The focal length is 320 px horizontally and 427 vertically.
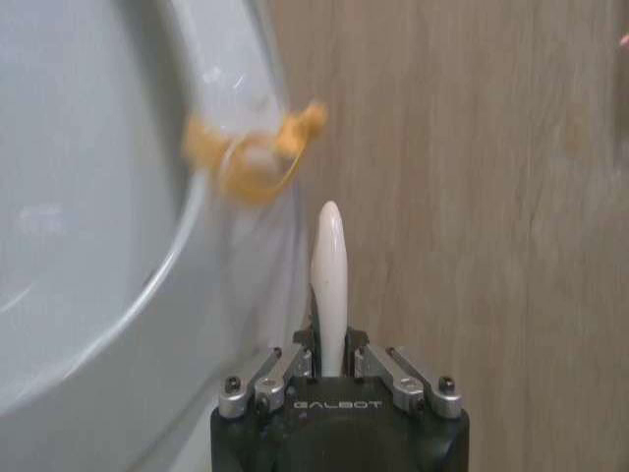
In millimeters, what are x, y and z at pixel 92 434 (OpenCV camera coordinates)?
(-105, 68, 153)

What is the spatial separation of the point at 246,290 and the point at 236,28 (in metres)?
0.158

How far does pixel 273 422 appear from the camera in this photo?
0.404 ft

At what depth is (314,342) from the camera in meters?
0.184

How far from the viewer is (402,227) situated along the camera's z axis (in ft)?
1.590

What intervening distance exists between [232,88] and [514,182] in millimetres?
357

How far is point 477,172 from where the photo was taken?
42.4 cm

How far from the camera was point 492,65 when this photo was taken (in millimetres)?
406

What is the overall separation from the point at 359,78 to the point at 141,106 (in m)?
0.359

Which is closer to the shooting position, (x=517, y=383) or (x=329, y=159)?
(x=517, y=383)

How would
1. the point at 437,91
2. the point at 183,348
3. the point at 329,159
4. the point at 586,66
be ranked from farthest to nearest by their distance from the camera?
the point at 329,159 > the point at 437,91 > the point at 586,66 > the point at 183,348

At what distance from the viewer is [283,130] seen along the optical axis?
9.59 inches

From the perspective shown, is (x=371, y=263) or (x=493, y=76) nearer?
(x=493, y=76)

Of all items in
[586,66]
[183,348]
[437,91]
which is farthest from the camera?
[437,91]

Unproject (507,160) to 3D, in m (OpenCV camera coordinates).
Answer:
(0.247, -0.078, 0.403)

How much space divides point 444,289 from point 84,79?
43.7 centimetres

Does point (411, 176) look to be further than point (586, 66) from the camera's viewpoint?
Yes

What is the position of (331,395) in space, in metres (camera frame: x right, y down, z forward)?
(0.008, 0.049, 0.137)

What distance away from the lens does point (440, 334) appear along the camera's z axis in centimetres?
46.2

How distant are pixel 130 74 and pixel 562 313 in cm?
48.4

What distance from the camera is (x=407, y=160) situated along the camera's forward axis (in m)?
0.474

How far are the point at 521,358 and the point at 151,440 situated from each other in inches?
16.71

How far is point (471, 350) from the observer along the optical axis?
0.440m
